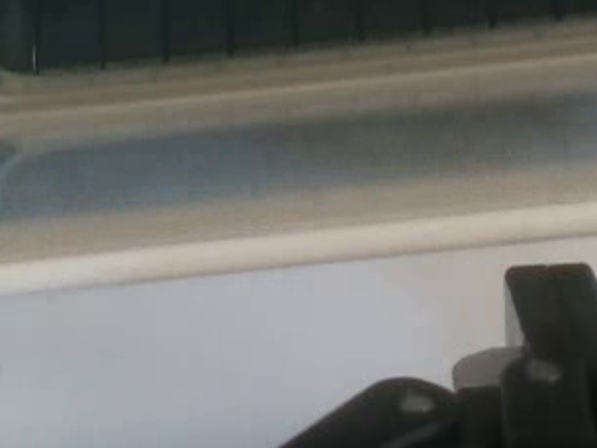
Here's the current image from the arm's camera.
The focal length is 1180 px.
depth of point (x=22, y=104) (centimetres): 41.6
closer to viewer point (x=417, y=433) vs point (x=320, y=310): point (x=417, y=433)
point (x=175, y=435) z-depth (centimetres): 41.1
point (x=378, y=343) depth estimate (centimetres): 41.3
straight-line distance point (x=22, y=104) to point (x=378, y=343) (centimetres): 14.9
